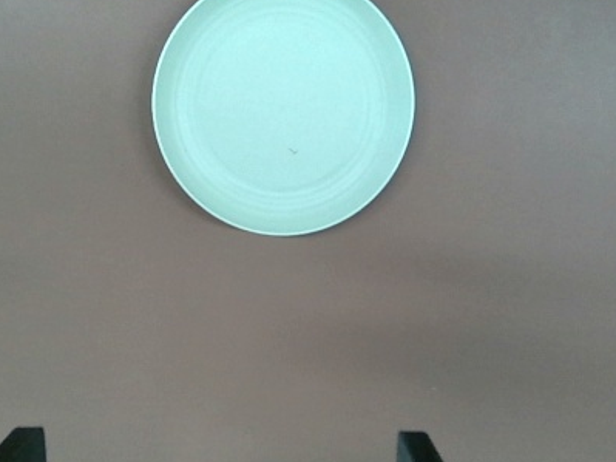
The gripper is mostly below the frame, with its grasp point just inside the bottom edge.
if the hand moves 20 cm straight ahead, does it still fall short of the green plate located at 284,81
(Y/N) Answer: Y.
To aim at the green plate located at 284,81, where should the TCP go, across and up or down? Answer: Right 3.1 cm / up 14.5 cm.
